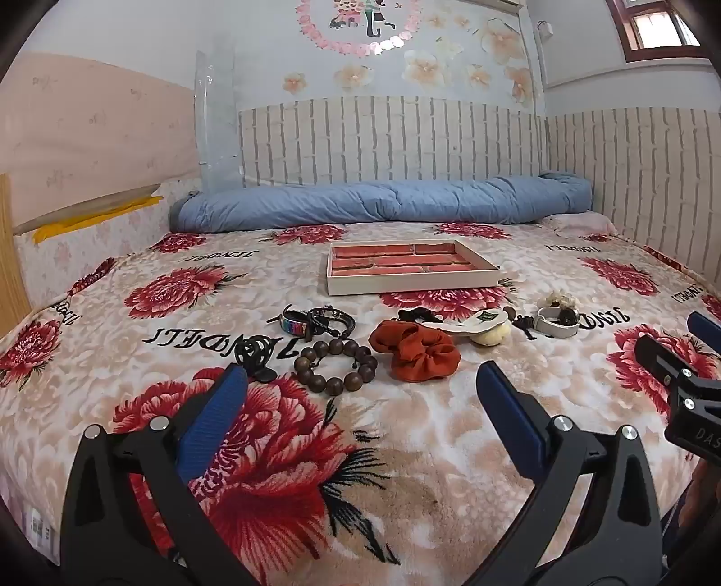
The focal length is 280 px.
- Roughly how far is the orange scrunchie seen at (424, 353) from the floral blanket seen at (391, 481) in the actual scene?
- about 14.9 centimeters
- Which is farther out, the orange scrunchie or the floral blanket?
- the orange scrunchie
